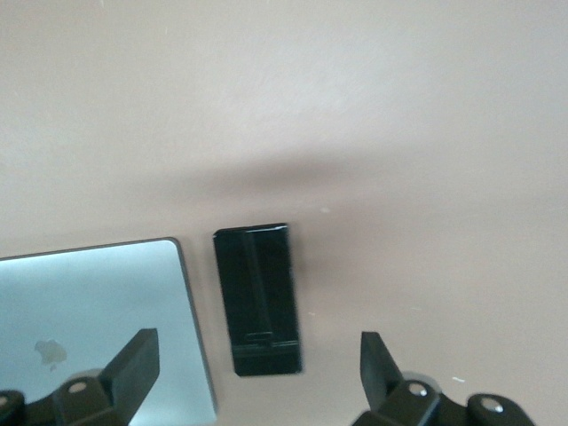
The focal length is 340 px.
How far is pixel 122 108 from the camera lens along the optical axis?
30.8cm

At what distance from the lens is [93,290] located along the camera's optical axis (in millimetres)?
340

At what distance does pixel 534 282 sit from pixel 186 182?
35.2 centimetres

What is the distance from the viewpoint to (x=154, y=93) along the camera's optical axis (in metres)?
0.304

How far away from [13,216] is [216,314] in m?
0.221

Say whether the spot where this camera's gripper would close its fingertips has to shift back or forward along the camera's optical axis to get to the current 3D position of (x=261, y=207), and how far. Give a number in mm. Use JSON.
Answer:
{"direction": "forward", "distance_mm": 162}

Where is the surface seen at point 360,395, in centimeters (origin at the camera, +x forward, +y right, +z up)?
(37.0, 8.1, -19.6)

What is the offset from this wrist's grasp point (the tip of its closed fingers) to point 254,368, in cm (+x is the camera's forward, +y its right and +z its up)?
(18.8, -2.2, -9.9)

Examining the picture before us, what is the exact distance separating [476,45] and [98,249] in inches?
15.26

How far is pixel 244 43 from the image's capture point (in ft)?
0.960

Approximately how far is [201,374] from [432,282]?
256 mm

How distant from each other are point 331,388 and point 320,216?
19.2 cm

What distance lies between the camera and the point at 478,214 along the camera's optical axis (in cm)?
32.1

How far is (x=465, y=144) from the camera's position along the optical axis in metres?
0.307

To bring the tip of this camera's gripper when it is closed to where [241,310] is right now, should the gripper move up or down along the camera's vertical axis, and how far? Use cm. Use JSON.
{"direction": "down", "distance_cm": 3.5}

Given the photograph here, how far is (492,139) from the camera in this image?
12.00 inches

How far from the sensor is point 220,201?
0.325m

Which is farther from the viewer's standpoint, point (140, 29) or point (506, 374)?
point (506, 374)

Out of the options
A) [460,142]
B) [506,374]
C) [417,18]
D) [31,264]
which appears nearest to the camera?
[417,18]

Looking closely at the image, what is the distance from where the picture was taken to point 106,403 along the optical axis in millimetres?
104

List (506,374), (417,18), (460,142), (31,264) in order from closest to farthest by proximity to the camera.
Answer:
1. (417,18)
2. (460,142)
3. (31,264)
4. (506,374)

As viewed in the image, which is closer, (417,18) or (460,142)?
(417,18)

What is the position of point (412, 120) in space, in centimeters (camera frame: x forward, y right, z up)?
(30.3, 11.2, 8.3)

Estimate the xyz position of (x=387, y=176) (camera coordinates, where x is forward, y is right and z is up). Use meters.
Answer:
(0.315, 0.093, 0.035)

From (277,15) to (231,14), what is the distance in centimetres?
3.9

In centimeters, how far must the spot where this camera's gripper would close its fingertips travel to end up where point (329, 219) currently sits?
17.9
